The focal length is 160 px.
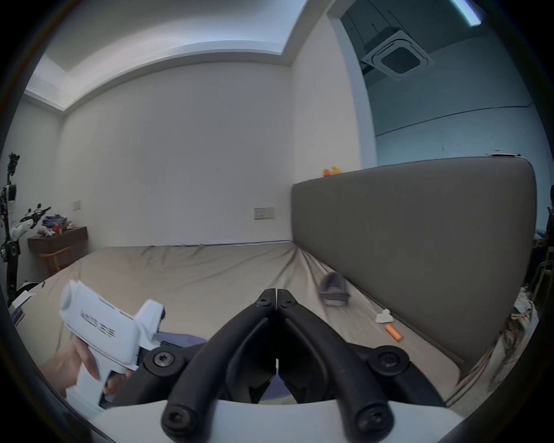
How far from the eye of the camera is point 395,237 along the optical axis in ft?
1.562

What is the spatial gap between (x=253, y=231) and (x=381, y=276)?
1092 millimetres

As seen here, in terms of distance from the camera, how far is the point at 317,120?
1038 mm

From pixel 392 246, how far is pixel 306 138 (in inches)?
43.04

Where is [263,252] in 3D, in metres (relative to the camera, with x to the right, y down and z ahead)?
(-0.097, 0.209, 1.115)

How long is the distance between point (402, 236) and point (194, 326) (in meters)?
0.731

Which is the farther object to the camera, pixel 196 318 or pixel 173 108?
pixel 173 108

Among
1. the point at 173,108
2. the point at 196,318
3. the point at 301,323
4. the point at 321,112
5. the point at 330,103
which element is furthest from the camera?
the point at 173,108

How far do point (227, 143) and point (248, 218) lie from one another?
68.5 centimetres

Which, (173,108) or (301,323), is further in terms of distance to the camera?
(173,108)

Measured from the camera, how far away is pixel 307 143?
1.243 metres

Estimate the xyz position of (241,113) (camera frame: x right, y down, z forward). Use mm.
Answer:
(-323, -982, 1256)

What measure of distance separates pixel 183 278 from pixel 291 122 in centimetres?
152.7

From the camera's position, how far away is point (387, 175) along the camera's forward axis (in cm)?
49.4

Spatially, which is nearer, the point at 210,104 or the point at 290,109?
the point at 210,104

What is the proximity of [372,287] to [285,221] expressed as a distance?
100.5 centimetres

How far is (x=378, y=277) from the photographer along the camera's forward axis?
0.549 m

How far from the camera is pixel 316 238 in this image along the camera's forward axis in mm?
1069

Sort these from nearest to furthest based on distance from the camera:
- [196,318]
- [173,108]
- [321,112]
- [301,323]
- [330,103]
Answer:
[301,323] < [196,318] < [330,103] < [321,112] < [173,108]

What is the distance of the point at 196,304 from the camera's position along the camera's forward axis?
0.513m

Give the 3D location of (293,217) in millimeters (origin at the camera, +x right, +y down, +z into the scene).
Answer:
(150, -36, 1452)

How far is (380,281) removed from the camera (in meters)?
0.539

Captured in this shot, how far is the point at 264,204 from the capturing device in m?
1.418
